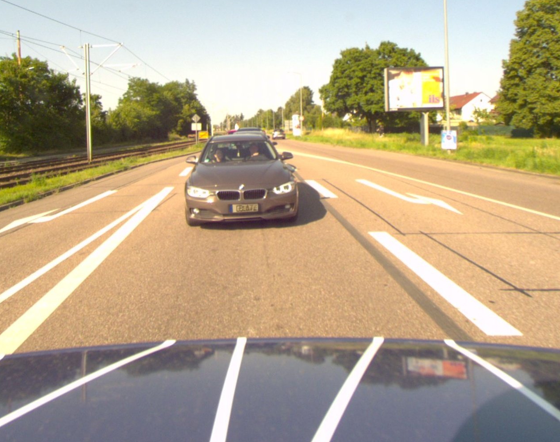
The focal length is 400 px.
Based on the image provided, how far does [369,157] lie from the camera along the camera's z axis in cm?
2249

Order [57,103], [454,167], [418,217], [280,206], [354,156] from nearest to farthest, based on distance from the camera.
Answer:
1. [280,206]
2. [418,217]
3. [454,167]
4. [354,156]
5. [57,103]

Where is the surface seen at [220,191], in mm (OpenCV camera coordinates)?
(-891, -447, 5870)

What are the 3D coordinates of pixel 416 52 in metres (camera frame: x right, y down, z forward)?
(20.65, -25.64, 59.56)

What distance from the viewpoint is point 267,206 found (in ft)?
18.8

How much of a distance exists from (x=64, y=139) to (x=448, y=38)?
36232 mm

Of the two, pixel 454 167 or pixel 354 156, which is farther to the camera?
pixel 354 156

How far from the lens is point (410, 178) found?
1353cm

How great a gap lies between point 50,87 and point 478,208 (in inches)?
1585

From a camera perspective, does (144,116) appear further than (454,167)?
Yes

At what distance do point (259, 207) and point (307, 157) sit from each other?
54.1ft

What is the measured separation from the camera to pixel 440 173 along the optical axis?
600 inches

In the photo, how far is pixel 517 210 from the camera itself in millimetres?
8500

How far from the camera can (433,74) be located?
25.8m

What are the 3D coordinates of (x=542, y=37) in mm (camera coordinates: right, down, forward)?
(25577, -17977, 39155)

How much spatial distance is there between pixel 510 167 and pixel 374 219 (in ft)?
31.7

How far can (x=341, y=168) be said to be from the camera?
54.2 feet

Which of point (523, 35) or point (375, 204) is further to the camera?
point (523, 35)

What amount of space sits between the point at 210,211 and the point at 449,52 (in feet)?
59.5

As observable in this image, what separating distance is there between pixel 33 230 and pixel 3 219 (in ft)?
5.73

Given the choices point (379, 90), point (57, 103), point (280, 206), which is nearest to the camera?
point (280, 206)

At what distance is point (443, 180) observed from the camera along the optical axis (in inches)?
522

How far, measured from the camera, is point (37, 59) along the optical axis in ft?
110
